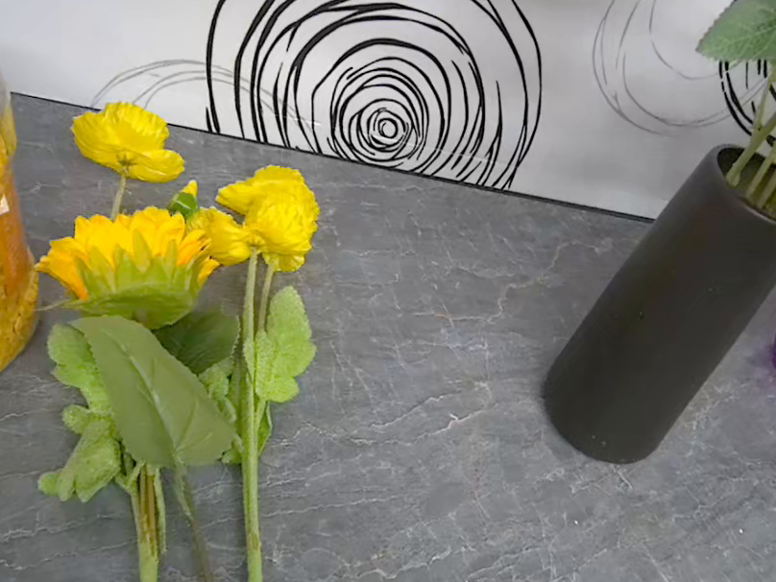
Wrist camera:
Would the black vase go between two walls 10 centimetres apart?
yes
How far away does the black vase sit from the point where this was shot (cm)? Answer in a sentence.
Along the camera's viewing axis, the black vase is 36.1 centimetres out.
